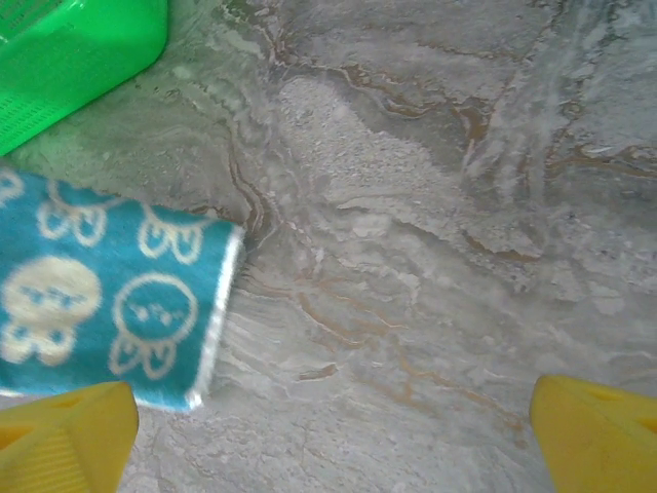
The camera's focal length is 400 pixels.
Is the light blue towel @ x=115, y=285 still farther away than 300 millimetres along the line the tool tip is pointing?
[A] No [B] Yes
[A] No
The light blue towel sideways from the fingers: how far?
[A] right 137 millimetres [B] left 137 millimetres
[B] left 137 millimetres
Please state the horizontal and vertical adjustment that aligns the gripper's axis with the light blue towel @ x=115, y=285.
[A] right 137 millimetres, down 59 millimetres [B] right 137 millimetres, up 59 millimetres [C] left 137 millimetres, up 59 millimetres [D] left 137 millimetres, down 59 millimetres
[D] left 137 millimetres, down 59 millimetres
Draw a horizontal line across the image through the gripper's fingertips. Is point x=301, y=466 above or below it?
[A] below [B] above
[A] below
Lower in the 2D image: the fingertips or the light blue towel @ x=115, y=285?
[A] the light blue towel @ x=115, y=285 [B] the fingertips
[B] the fingertips
